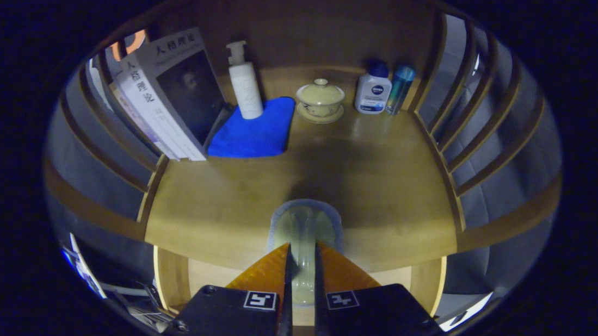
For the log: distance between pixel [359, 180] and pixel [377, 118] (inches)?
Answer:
It comes to 6.7 inches.
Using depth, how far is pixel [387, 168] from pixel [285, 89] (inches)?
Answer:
Somewhere around 10.0 inches.
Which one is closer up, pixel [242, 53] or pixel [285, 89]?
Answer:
Pixel [242, 53] is closer.
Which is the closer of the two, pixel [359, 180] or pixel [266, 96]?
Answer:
Pretty sure it's pixel [359, 180].
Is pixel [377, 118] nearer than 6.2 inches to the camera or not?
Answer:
no
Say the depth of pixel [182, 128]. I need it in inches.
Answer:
About 8.3 inches.
